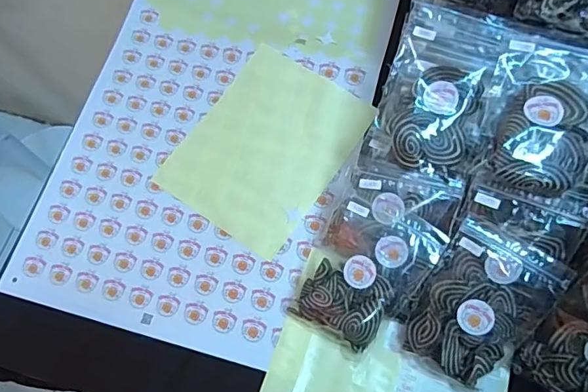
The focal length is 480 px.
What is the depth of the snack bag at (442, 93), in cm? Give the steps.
Edge pixels: (457, 11), (412, 172)
True size ≈ 15.1 cm
Size in pixels = sqrt((457 - 412)^2 + (172 - 11)^2) = 167 px
Depth = focal length * true size / size in pixels = 480 * 15.1 / 167 = 43.4 cm
